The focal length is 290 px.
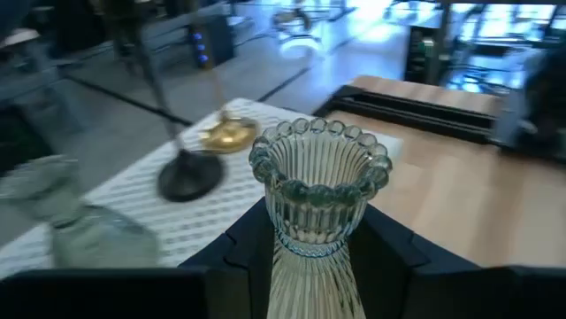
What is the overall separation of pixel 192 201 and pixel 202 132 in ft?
0.377

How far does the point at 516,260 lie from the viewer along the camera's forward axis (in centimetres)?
34.7

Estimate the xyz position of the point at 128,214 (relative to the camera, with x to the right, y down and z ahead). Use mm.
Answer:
(-149, 50, 272)

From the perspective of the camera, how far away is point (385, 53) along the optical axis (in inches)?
122.01

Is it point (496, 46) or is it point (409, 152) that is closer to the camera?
point (409, 152)

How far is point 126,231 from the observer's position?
21.5 centimetres

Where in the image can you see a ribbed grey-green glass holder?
(317, 191)

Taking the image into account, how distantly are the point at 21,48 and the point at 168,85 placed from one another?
4.055ft

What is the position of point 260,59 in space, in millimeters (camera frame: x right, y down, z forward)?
(-291, -1223, 3418)

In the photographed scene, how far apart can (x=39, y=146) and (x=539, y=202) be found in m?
2.873

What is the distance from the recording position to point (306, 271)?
10.1 centimetres

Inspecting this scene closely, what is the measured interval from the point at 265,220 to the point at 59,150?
2.984m

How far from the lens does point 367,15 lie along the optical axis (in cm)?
421.4

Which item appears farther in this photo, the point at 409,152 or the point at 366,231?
the point at 409,152

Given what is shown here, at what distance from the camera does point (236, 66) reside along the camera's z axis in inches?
132.49

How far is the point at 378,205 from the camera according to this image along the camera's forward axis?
443 mm

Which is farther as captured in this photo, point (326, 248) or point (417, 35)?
point (417, 35)

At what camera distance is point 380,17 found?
4.056 meters
